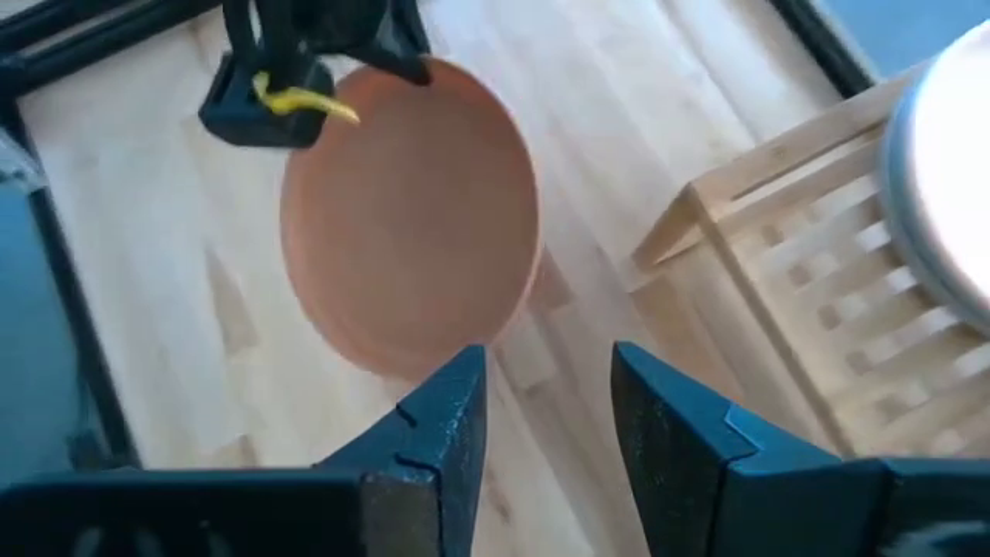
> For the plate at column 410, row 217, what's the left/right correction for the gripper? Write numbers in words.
left: sixty-eight millimetres
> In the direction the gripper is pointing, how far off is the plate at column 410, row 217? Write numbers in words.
one hundred ninety-seven millimetres
